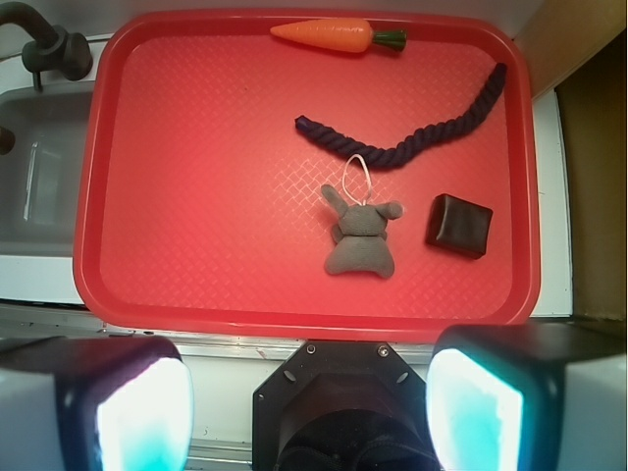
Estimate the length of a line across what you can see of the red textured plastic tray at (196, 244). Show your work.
True size ~ 39.0 cm
Opposite edges: (83, 167), (535, 181)
Size in pixels = sqrt((535 - 83)**2 + (181 - 167)**2) = 452 px
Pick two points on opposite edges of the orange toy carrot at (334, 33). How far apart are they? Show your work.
True size ~ 12.0 cm
Opposite edges: (271, 28), (405, 39)
Size in pixels = sqrt((405 - 271)**2 + (39 - 28)**2) = 134 px
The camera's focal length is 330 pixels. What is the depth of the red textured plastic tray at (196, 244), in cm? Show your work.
Distance from the camera = focal length * true size / size in pixels = 330 * 39.0 / 452 = 28.5 cm
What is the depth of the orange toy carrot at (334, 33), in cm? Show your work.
Distance from the camera = focal length * true size / size in pixels = 330 * 12.0 / 134 = 29.6 cm
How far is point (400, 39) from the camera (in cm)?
27.4
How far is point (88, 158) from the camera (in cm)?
27.4
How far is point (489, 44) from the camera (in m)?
0.280
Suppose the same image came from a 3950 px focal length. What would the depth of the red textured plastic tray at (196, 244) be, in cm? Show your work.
Distance from the camera = focal length * true size / size in pixels = 3950 * 39.0 / 452 = 340.8 cm
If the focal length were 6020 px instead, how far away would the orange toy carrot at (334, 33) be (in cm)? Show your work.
Distance from the camera = focal length * true size / size in pixels = 6020 * 12.0 / 134 = 539.1 cm
